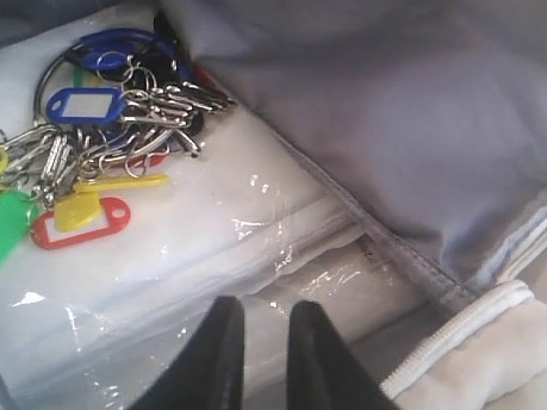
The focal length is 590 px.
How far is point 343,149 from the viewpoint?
0.284m

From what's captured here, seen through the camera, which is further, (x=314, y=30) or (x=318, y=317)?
(x=314, y=30)

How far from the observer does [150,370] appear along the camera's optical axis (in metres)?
0.287

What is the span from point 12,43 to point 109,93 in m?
0.052

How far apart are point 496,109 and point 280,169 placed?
0.383 ft

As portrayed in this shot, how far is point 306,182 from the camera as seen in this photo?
0.323 meters

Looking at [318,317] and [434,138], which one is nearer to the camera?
[318,317]

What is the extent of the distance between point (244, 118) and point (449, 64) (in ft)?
0.371

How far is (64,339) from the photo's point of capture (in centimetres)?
28.0

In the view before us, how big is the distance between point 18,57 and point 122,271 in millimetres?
130

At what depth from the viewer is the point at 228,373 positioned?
0.088 metres

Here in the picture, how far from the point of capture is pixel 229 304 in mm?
113

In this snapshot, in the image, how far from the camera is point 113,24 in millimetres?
335

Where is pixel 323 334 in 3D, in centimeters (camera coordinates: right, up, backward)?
(0.9, -2.2, -10.2)

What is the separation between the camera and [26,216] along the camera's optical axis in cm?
28.7

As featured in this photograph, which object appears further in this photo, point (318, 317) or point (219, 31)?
point (219, 31)

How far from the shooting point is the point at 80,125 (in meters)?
0.302

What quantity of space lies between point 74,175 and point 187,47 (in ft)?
0.287

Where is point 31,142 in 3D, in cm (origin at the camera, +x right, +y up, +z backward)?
(-12.4, 3.2, -30.2)

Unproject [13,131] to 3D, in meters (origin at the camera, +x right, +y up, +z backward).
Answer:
(-0.135, 0.038, -0.305)

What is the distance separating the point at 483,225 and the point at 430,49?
98 mm
